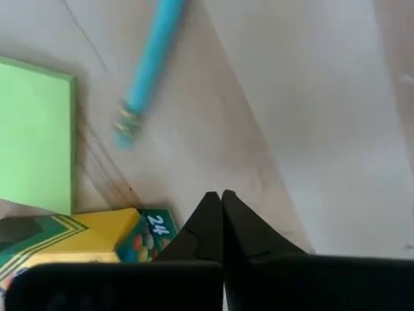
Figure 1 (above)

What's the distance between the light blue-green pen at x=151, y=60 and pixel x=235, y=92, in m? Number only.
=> 0.031
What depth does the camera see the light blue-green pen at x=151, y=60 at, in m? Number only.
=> 0.098
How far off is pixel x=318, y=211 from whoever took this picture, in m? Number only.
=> 0.117
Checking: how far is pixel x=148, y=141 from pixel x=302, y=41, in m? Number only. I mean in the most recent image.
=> 0.066
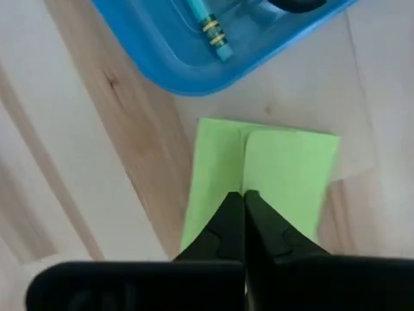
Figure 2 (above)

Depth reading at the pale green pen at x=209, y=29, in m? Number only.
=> 0.126
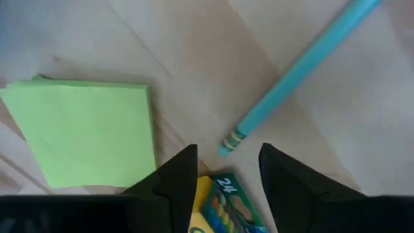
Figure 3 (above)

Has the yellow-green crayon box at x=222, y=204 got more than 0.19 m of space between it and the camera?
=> no
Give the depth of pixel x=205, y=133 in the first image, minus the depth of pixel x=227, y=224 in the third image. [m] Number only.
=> -0.023
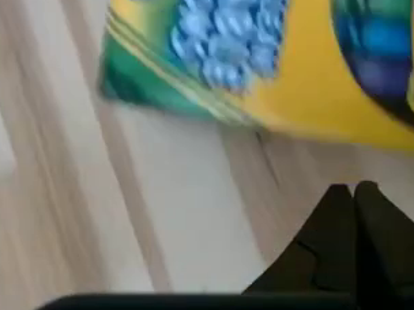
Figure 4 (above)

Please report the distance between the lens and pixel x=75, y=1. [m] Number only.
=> 0.160
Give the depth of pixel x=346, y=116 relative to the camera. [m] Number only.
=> 0.085
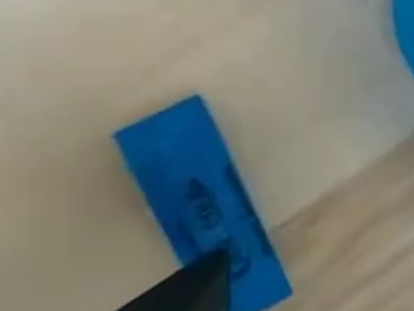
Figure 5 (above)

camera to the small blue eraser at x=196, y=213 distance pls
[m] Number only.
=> 0.122
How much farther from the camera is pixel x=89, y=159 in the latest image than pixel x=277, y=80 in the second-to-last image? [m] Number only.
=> 0.029
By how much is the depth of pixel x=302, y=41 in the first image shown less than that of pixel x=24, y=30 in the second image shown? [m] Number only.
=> 0.041
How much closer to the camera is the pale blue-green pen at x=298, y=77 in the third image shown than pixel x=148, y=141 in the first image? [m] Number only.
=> 0.022
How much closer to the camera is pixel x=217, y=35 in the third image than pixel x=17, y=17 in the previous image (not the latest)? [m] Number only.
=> 0.083
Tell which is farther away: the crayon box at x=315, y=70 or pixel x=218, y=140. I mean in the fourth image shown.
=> pixel x=218, y=140
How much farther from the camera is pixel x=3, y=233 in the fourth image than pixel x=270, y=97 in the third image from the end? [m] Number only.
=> 0.091
